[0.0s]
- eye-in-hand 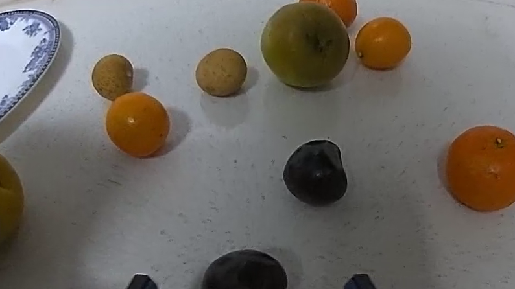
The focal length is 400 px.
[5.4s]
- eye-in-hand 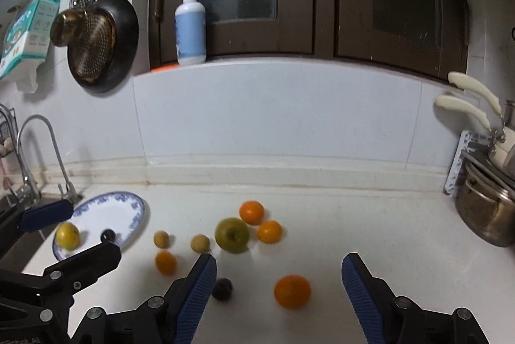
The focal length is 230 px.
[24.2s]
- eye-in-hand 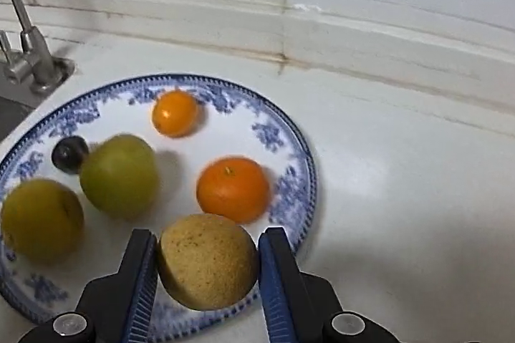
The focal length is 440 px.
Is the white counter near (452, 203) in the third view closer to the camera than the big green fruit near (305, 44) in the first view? no
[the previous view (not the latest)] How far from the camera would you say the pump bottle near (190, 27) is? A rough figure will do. 12 inches
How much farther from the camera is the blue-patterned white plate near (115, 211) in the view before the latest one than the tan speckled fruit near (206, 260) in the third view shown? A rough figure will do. 11 inches
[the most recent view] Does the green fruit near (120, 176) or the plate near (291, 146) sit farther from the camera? the plate
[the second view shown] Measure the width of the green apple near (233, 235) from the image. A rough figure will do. 2 inches
